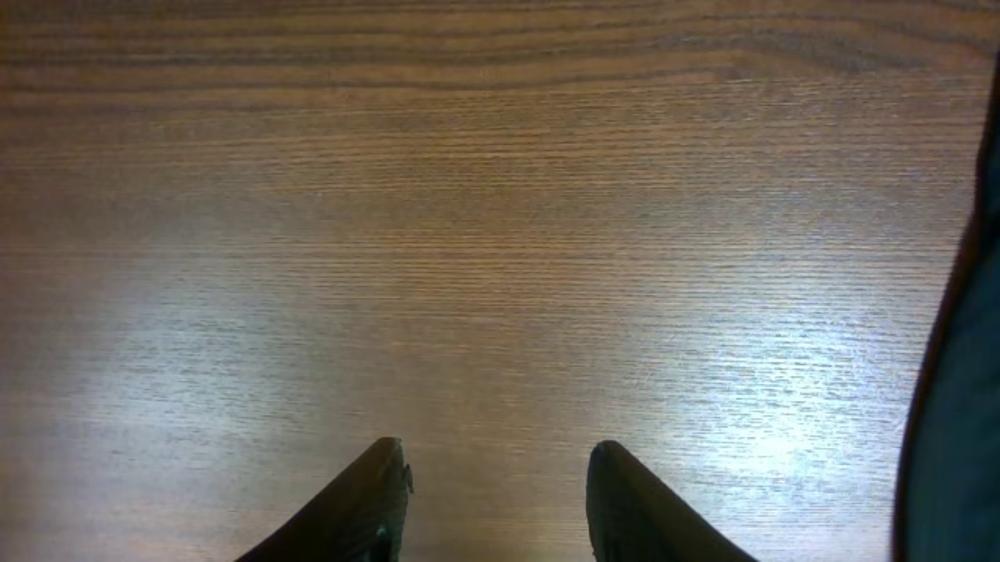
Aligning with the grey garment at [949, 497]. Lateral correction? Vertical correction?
Right: 214 millimetres, down: 122 millimetres.
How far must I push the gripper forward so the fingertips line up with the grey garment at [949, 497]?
104 millimetres.
